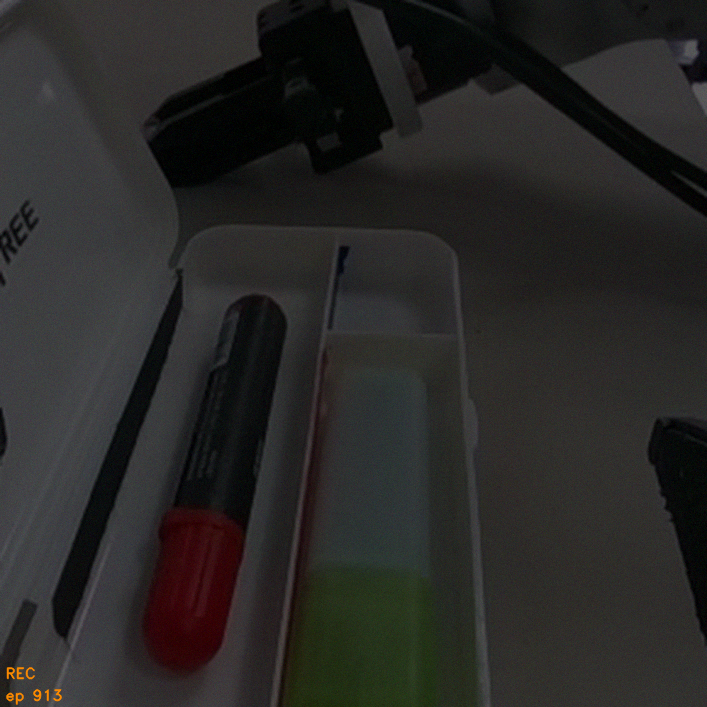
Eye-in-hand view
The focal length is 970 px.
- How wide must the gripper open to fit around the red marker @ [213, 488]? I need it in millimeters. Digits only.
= 17
